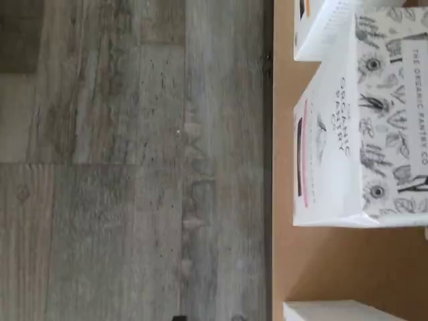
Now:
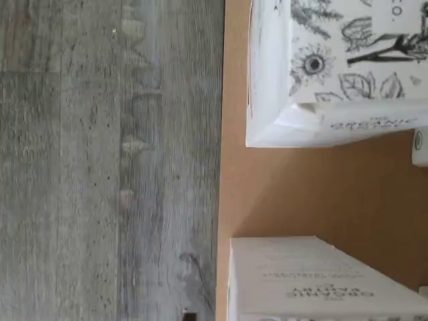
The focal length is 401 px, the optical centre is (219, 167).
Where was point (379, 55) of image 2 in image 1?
[416, 187]
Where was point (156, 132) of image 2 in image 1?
[211, 211]
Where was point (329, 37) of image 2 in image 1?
[385, 176]
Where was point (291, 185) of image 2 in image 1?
[331, 257]
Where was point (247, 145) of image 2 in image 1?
[294, 224]
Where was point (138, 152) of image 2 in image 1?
[196, 228]
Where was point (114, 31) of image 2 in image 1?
[178, 131]
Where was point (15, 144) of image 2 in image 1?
[96, 223]
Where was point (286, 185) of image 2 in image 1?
[327, 257]
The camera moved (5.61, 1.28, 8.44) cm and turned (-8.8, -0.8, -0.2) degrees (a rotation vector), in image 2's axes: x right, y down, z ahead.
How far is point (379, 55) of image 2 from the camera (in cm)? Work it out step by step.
Same point in image 1: (416, 187)
Lens distortion: small
Without the rotation = (416, 187) rotated by (8.8, 0.8, 0.2) degrees = (424, 126)
Disparity in y = 126 − 55 = 71 px
Pixels from centre = 126 − 167 = -41 px
Depth = (focal length × move down − pixels from centre × move ahead) / disparity = (401 × 1.28 − (-41) × 8.44) / 71 = (513.28 − (-346.04)) / 71 = 859.32 / 71 = 12.1 cm
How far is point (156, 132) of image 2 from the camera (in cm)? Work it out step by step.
Same point in image 1: (211, 211)
Lens distortion: small
Without the rotation = (211, 211) rotated by (8.8, 0.8, 0.2) degrees = (217, 149)
Disparity in x = 217 − 156 = 61 px
Pixels from centre = 217 − 219 = -2 px
Depth = (focal length × move right − pixels from centre × move ahead) / disparity = (401 × 5.61 − (-2) × 8.44) / 61 = (2249.61 − (-16.88)) / 61 = 2266.49 / 61 = 37.2 cm
